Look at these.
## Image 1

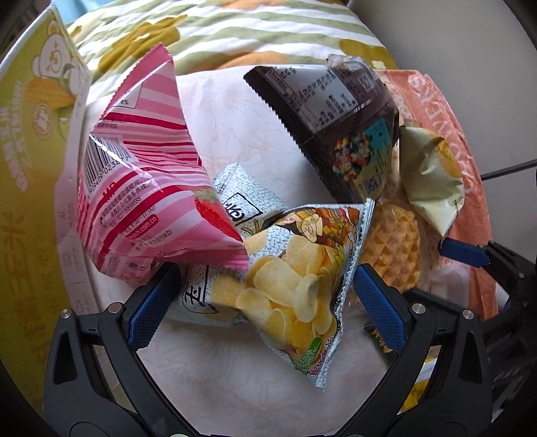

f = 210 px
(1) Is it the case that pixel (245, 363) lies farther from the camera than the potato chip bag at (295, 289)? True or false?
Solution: True
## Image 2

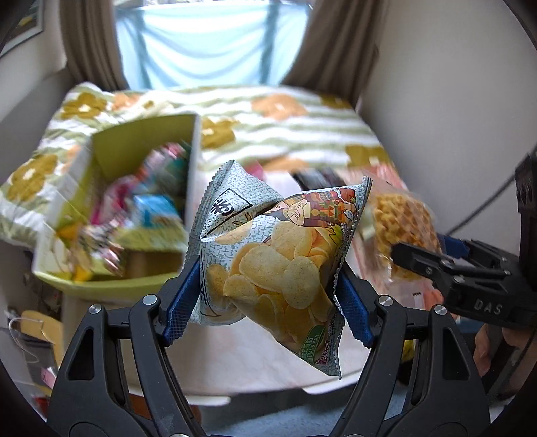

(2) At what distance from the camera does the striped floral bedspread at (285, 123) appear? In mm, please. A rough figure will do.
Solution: Around 946 mm
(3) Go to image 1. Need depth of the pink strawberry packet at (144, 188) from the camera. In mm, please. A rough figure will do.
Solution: Around 68 mm
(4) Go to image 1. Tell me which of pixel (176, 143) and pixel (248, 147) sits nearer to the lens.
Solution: Pixel (176, 143)
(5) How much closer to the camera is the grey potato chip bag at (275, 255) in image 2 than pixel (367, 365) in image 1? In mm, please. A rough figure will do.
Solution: 63 mm
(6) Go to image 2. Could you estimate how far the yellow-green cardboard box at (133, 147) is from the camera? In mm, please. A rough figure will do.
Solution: Around 370 mm
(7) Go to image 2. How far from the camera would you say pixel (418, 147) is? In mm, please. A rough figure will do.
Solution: Around 777 mm
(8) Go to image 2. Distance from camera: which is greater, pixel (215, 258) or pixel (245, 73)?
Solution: Pixel (245, 73)
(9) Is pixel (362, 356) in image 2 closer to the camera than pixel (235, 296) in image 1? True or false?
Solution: False
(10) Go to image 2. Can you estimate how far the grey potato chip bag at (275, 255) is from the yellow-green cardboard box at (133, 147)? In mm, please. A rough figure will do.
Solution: Around 434 mm
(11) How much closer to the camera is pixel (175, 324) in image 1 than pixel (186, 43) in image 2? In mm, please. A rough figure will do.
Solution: 859 mm
